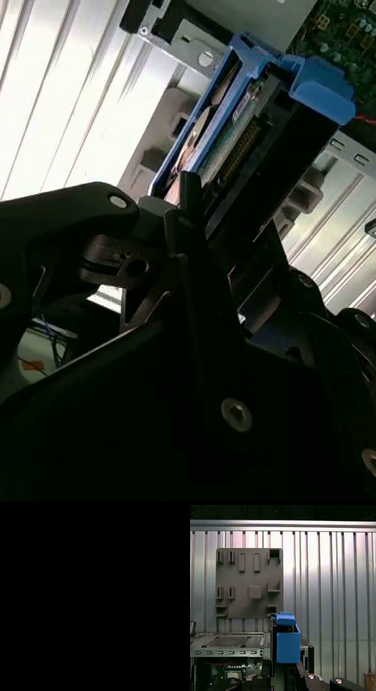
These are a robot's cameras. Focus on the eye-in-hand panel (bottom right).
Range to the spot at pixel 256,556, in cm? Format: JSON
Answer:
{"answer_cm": 46.6}
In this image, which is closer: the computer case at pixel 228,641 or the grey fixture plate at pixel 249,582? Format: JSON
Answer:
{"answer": "computer case"}
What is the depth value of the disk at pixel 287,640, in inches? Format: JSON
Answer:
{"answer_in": 4.8}
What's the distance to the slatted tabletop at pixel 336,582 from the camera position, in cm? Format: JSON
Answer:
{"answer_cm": 49.9}
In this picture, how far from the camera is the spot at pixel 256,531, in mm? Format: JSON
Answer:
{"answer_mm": 485}
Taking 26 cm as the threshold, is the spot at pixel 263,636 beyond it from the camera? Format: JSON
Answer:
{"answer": true}
